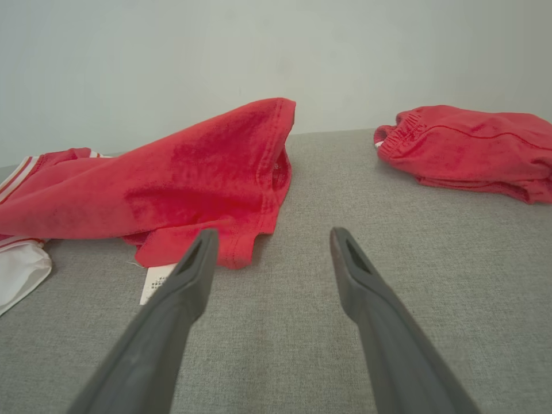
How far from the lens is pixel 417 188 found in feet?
0.84

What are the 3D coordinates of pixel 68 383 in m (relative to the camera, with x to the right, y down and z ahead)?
(-0.123, 0.105, 0.165)

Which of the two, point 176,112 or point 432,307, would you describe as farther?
point 176,112

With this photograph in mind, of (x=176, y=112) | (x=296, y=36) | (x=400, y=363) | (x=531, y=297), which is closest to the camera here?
(x=400, y=363)

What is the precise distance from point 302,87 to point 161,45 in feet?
0.86

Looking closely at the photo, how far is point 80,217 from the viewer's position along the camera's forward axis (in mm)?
214

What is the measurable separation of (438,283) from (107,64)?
2.061 ft

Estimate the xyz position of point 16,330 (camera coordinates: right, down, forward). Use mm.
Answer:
(-187, 89, 200)

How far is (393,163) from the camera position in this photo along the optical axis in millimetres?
265

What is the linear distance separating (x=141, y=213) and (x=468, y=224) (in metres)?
0.25

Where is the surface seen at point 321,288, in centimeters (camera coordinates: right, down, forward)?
(3.0, 5.5, 18.9)

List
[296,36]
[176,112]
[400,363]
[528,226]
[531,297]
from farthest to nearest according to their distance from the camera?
[176,112] > [296,36] > [528,226] > [531,297] > [400,363]

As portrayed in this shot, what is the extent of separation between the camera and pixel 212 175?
0.23m

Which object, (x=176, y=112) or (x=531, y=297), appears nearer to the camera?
(x=531, y=297)

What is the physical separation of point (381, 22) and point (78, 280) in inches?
21.24

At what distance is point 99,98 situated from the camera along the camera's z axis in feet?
1.85

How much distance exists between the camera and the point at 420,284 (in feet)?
0.60

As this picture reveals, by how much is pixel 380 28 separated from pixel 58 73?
601mm

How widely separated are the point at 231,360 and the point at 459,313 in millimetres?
137

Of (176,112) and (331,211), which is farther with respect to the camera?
(176,112)

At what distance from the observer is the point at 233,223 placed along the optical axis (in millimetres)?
227

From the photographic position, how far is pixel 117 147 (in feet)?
2.05

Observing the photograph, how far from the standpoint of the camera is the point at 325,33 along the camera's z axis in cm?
47.0
